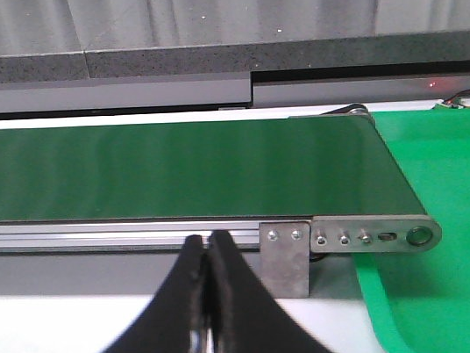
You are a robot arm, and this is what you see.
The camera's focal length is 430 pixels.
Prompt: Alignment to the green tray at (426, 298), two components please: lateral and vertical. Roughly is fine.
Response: Right 6 inches; down 5 inches

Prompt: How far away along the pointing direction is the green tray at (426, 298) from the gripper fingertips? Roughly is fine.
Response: 6 inches

